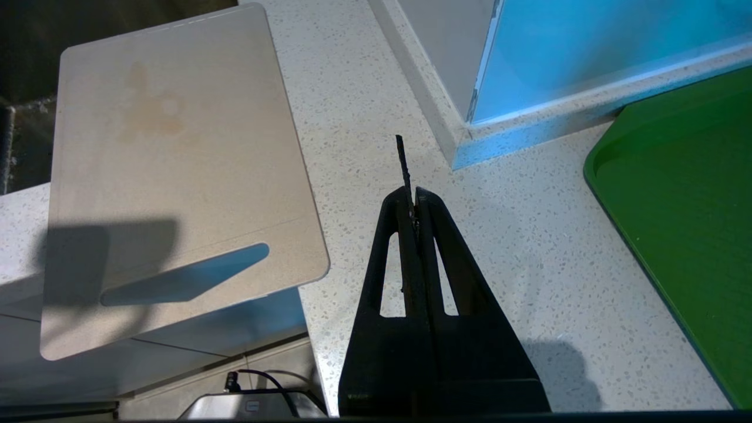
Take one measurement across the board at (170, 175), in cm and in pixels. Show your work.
True span ≈ 25.0 cm
Endpoints: (49, 207), (298, 142)
Apparent span = √((298 - 49)² + (207 - 142)²) = 257 px
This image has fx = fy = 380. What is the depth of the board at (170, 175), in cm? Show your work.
Depth = focal length · true span / apparent span = 380 · 25.0 / 257 = 37.0 cm
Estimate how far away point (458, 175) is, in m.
0.371
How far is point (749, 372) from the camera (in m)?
0.285
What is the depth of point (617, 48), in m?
0.321
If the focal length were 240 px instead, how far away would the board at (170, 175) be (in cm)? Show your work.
Depth = focal length · true span / apparent span = 240 · 25.0 / 257 = 23.3 cm
